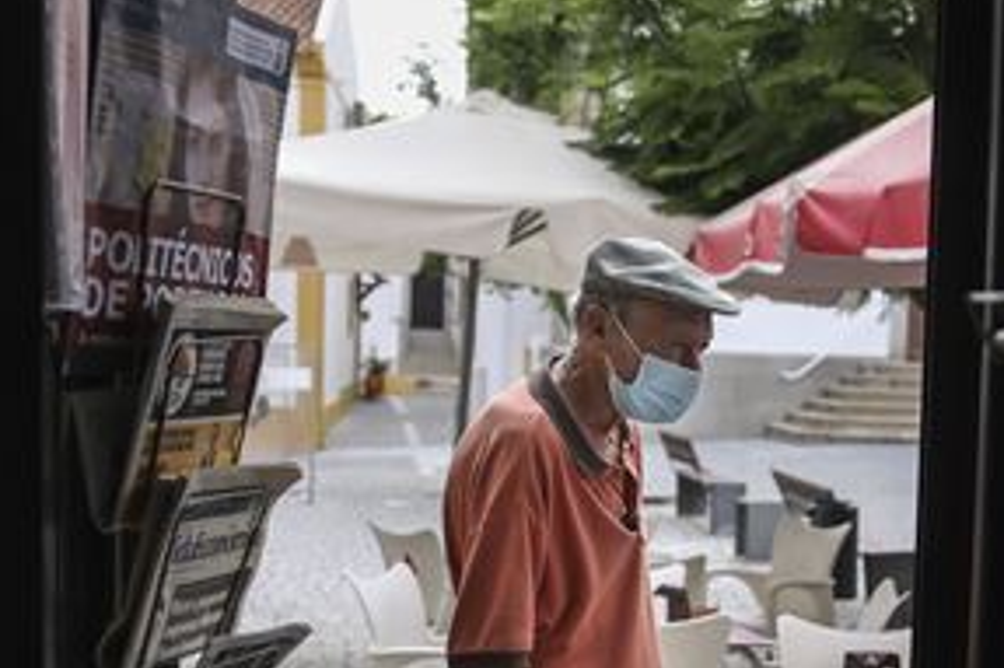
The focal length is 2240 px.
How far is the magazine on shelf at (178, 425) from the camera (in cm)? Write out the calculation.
Endpoints: (209, 294), (122, 529)
Real size ≈ 27.6 cm
Size in the image = sqrt((209 - 122)^2 + (529 - 294)^2) = 251 px
Distance = focal length * real size / size in the image = 2240 * 27.6 / 251 = 246.3 cm
